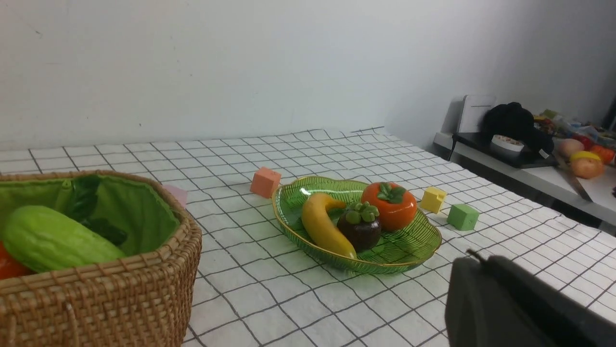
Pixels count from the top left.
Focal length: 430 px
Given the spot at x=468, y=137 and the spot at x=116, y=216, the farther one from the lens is the spot at x=468, y=137.
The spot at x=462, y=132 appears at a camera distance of 55 in.
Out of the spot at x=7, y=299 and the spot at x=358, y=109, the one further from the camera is the spot at x=358, y=109.
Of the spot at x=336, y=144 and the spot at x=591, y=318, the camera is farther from the spot at x=336, y=144.
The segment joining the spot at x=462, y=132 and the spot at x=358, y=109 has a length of 17 in.
